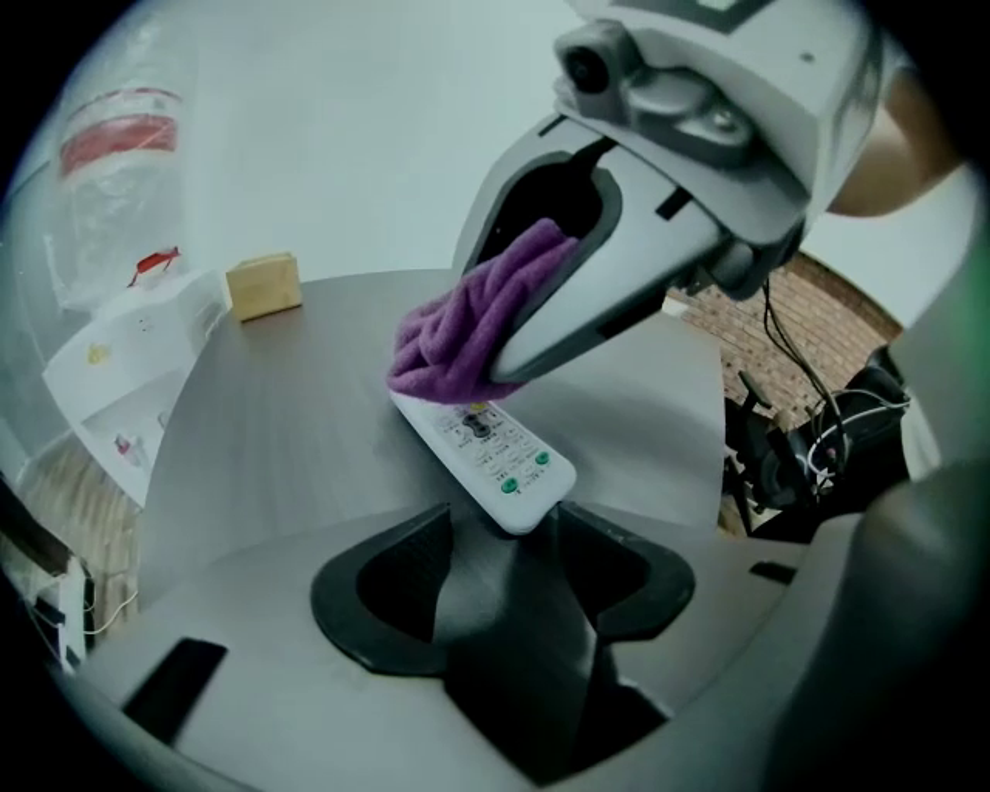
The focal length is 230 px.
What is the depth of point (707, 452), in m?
0.166
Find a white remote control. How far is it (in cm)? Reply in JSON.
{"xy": [506, 469], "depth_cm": 11.1}
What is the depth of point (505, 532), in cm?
10.3
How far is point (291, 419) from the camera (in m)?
0.134
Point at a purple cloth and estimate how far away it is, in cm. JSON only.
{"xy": [444, 342], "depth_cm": 10.4}
